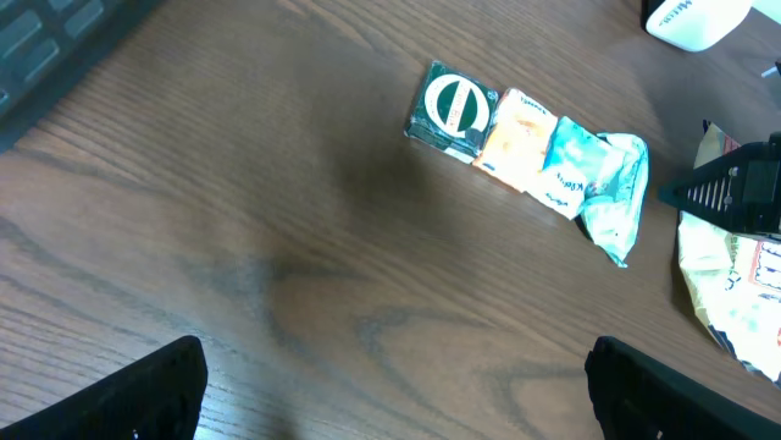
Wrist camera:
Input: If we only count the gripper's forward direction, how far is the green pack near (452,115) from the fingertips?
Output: Around 9.6 inches
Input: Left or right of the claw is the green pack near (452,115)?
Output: Right
